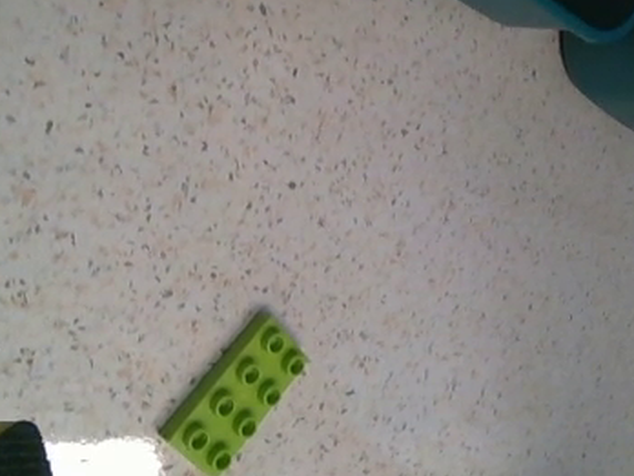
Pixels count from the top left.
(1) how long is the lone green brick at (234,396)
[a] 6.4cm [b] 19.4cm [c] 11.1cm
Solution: [a]
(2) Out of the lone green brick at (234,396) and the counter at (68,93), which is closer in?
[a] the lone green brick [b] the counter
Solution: [b]
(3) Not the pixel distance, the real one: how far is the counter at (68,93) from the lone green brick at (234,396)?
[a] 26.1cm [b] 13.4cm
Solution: [b]
